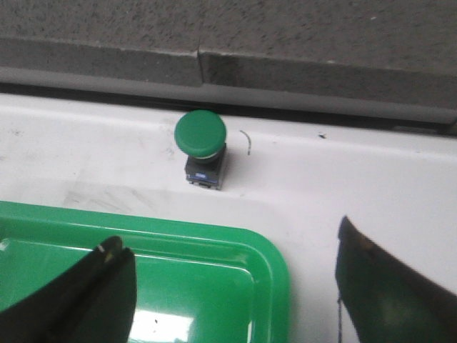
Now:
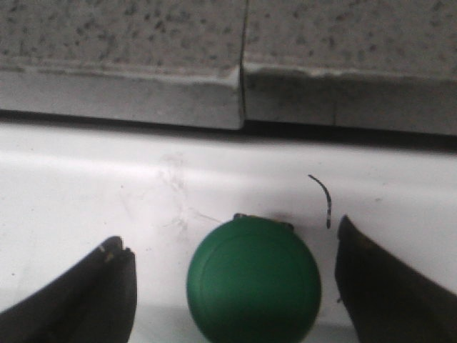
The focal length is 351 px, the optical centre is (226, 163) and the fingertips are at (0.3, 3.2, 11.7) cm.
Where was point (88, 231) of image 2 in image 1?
[119, 153]
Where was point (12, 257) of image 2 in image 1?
[74, 165]
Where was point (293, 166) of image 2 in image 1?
[232, 126]
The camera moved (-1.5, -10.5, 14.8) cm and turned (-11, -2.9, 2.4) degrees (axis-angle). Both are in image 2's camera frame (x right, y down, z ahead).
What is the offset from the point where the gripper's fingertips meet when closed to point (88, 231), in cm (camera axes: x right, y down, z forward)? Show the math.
Match in image 1: (119, 153)
Lens distortion: small
With the camera's turn undone = (119, 153) rotated by (11, 2.9, -2.4) degrees = (134, 89)
Disparity in y = 89 − 231 = -142 px
Pixels from centre = 89 − 163 = -74 px
Depth = (focal length × move down − pixels from centre × move ahead) ÷ disparity = (351 × (-10.5) − (-74) × 14.8) ÷ (-142) = (-3685.5 − (-1095.2)) ÷ (-142) = -2590.3 ÷ (-142) = 18.2 cm
Right of the camera = (x − centre x) × depth ÷ focal length = (88 − 226) × 18.2 ÷ 351 = -7.2 cm
Down from the camera = (y − centre y) × depth ÷ focal length = (231 − 163) × 18.2 ÷ 351 = 3.5 cm
From the fingertips = (right, down, depth) − fingertips = (-7.2, 3.5, 18.2) − (0.3, 3.2, 11.7) = (-7.5, 0.3, 6.5) cm
Would closing now pinch that exact spot? no
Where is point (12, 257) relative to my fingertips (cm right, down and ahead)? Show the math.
Match in image 1: (74, 165)
Lens distortion: small
With the camera's turn undone = (74, 165) rotated by (11, 2.9, -2.4) degrees = (91, 104)
Disparity in y = 104 − 257 = -153 px
Pixels from centre = 104 − 163 = -59 px
Depth = (focal length × move down − pixels from centre × move ahead) ÷ disparity = (351 × (-10.5) − (-59) × 14.8) ÷ (-153) = (-3685.5 − (-873.2)) ÷ (-153) = -2812.3 ÷ (-153) = 18.4 cm
Right of the camera = (x − centre x) × depth ÷ focal length = (12 − 226) × 18.4 ÷ 351 = -11.2 cm
Down from the camera = (y − centre y) × depth ÷ focal length = (257 − 163) × 18.4 ÷ 351 = 4.9 cm
From the fingertips = (right, down, depth) − fingertips = (-11.2, 4.9, 18.4) − (0.3, 3.2, 11.7) = (-11.5, 1.7, 6.7) cm
Would closing now pinch that exact spot? no
